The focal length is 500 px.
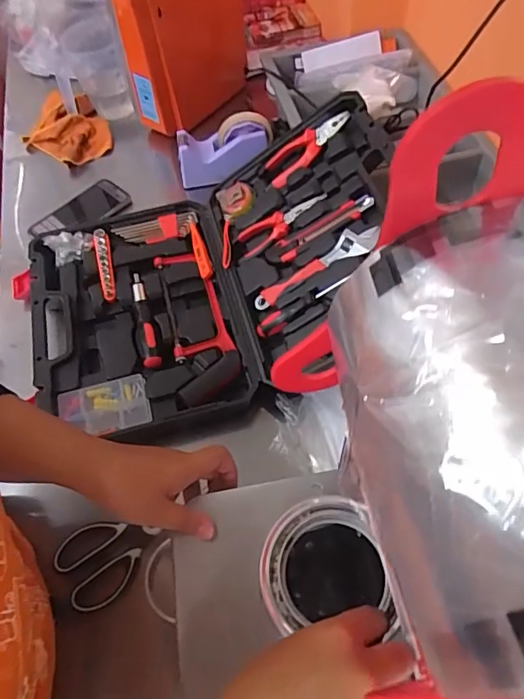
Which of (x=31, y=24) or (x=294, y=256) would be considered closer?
(x=294, y=256)

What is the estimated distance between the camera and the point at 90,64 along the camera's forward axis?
937 mm

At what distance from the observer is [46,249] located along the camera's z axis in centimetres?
76.2

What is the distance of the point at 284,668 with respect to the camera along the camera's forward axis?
0.932 ft

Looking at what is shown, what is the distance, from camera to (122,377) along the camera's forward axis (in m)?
0.646

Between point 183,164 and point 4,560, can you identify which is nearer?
point 4,560

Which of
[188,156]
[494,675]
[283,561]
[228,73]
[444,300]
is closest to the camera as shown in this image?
[494,675]

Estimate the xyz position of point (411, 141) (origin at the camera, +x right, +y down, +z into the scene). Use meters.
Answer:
(0.041, -0.057, 0.136)

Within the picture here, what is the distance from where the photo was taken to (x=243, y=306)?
2.263ft

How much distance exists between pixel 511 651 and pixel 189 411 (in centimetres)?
51.1

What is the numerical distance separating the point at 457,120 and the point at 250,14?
1170 millimetres

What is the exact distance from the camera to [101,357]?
677 mm

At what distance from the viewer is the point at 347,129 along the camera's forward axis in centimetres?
69.6

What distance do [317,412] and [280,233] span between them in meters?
0.263

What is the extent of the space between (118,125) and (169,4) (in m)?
0.251

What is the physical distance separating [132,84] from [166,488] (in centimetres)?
75.1

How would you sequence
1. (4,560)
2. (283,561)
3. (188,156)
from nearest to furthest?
(4,560), (283,561), (188,156)

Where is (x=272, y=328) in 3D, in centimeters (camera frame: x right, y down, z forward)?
(1.4, -2.8, 64.7)

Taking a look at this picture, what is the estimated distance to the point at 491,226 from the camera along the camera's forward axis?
15.5 cm

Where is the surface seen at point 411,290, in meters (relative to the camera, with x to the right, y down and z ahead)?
(0.048, -0.019, 0.157)

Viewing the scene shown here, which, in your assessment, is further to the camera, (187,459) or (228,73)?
(228,73)

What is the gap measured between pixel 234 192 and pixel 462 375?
0.689 metres

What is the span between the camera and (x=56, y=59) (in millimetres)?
1056
